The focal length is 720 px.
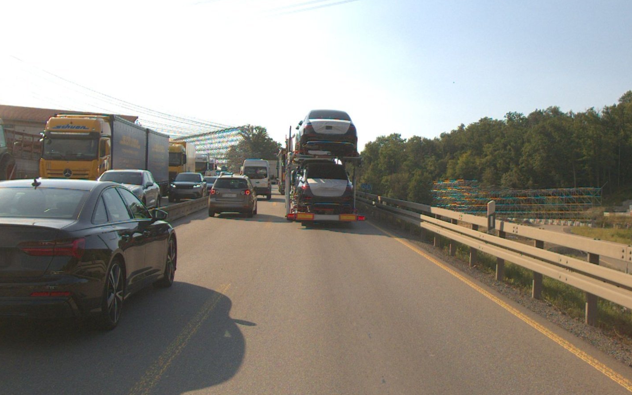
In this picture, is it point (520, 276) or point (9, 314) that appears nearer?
point (9, 314)

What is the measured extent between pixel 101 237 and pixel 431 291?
4.93 meters

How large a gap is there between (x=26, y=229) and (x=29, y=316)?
2.30ft

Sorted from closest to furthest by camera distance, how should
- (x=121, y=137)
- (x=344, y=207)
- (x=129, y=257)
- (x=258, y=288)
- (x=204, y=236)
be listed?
(x=129, y=257), (x=258, y=288), (x=204, y=236), (x=344, y=207), (x=121, y=137)

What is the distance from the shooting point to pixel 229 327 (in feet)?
24.4

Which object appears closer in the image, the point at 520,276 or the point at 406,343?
the point at 406,343

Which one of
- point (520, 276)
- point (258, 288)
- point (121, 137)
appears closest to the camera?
point (258, 288)

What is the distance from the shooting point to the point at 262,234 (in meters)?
19.6

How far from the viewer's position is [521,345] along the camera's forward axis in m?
6.81

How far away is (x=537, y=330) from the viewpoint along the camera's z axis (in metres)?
7.39

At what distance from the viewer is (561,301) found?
9828mm

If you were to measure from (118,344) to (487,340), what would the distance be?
3.49 meters

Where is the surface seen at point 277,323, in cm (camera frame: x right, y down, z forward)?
(-40, 127, 763)

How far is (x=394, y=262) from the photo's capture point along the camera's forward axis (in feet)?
44.2

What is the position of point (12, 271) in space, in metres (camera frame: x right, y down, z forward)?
(-2.32, 0.53, 5.54)

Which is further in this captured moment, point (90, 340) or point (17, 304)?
point (90, 340)

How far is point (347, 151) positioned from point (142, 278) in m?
17.5

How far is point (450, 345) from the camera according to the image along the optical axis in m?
6.67

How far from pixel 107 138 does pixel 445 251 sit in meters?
19.3

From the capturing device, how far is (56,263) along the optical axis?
5639 millimetres

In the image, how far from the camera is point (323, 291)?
973cm

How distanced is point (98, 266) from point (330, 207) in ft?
57.6

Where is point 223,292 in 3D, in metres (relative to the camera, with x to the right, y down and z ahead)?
(-1.23, 1.21, 9.64)
